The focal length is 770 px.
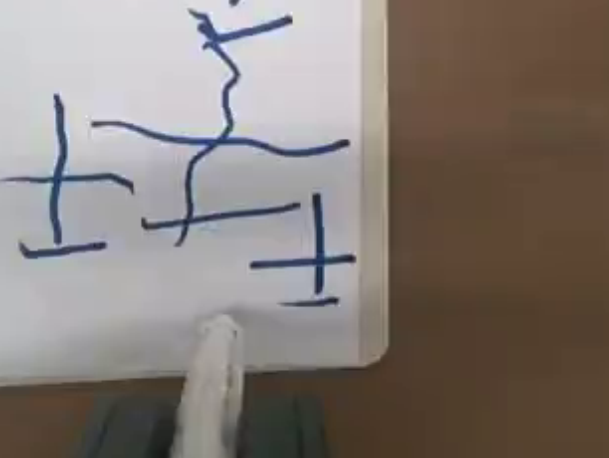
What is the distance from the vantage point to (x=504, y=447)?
11.40 inches

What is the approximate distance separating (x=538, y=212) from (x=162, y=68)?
13.5 centimetres

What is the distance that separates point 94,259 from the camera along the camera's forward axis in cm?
25.4

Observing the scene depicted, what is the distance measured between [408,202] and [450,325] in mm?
48

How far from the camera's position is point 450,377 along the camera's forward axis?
280mm

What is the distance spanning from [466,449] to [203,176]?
0.456 feet

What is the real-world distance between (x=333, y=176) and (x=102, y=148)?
0.076m

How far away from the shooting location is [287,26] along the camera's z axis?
0.793 feet

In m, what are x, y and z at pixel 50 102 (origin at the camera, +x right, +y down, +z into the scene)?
(-0.081, -0.040, 0.239)

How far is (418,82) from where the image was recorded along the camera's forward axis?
0.252 meters

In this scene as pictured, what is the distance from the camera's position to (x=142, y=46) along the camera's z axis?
0.781 feet

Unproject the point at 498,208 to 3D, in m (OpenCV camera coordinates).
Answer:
(0.066, -0.007, 0.266)

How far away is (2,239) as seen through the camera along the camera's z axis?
24.9 cm

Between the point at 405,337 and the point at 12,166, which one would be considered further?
the point at 405,337

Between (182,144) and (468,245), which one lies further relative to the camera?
(468,245)

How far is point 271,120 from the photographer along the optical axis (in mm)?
249

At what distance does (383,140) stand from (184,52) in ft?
0.231

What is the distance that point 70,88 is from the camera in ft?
0.783

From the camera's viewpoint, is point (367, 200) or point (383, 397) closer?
point (367, 200)

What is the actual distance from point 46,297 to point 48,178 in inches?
1.62

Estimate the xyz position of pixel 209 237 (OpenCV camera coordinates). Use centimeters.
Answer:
(-3.2, 0.3, 25.6)
